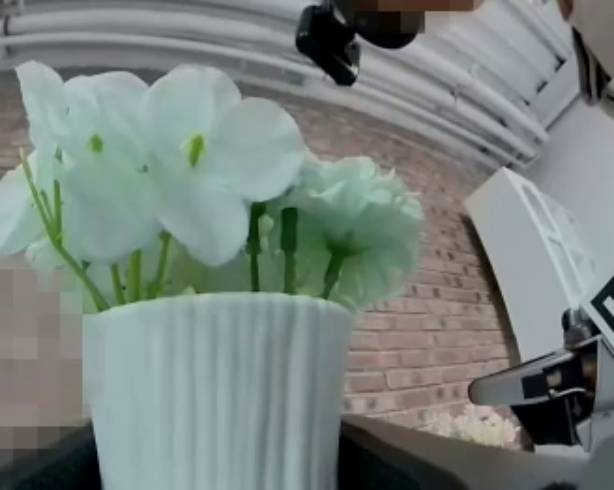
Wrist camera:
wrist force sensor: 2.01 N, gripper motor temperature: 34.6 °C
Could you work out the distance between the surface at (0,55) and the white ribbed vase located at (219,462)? 2123 mm
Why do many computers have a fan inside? The fan moves air over hot parts such as the processor to keep them from overheating.
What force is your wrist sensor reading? 2.01 N
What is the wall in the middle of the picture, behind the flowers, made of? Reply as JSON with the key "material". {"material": "brick"}
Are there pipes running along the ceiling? Yes, white ones.
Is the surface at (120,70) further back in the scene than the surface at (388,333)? Yes
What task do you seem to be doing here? Holding or moving a vase of flowers
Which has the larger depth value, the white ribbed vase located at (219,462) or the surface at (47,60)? The surface at (47,60)
